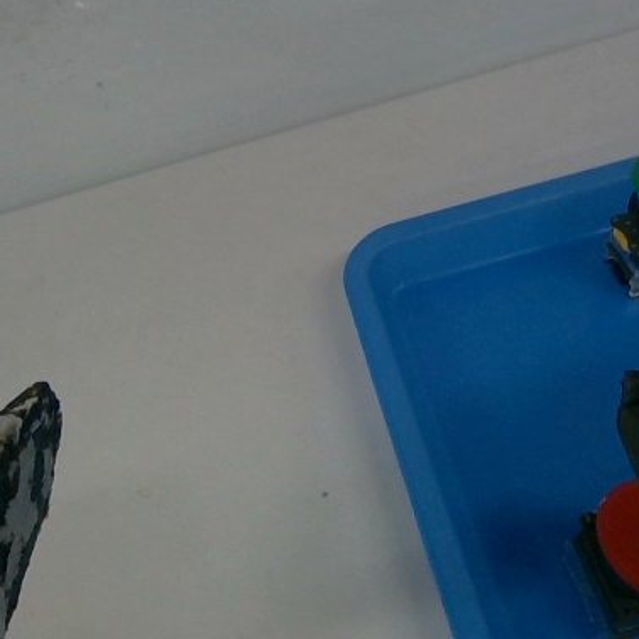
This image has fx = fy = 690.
Am I, at my fingertips, closer than 700 mm to the shallow blue tray? Write 1 for yes and 0 for no.
1
